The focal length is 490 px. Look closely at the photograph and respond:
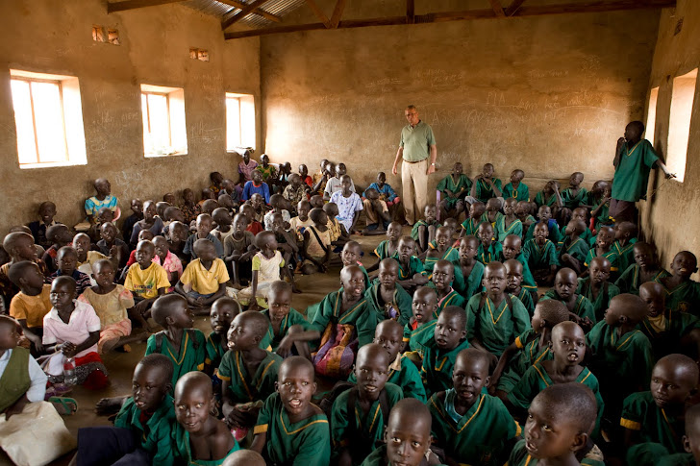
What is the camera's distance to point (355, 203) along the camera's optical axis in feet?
24.8

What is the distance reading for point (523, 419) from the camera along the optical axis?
290cm

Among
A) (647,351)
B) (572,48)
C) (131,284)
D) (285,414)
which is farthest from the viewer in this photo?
(572,48)

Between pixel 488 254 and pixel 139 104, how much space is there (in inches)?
221

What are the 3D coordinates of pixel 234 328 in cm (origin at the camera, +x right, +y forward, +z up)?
(-64, 271, -52)

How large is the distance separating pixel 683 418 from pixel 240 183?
28.3 feet

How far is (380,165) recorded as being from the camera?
9.73 metres

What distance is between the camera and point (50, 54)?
611cm

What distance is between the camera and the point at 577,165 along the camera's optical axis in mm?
8375

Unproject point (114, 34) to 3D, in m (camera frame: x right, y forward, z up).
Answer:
(-3.31, 6.96, 2.80)

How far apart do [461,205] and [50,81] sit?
6.25 m

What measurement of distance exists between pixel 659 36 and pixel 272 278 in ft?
22.0

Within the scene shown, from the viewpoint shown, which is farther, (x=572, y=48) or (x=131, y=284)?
(x=572, y=48)

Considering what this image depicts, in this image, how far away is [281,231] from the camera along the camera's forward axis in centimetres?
567

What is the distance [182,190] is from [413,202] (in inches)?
158

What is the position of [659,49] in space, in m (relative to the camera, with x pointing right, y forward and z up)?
(4.41, 7.05, 2.62)

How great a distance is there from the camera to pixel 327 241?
6.24 m

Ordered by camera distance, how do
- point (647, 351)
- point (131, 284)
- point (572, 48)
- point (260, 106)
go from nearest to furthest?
point (647, 351) → point (131, 284) → point (572, 48) → point (260, 106)

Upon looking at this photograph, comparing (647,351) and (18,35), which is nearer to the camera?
(647,351)

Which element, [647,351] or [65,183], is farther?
[65,183]

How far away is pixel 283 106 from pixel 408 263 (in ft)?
21.8

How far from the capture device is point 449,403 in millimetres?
2408

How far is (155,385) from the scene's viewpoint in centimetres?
233
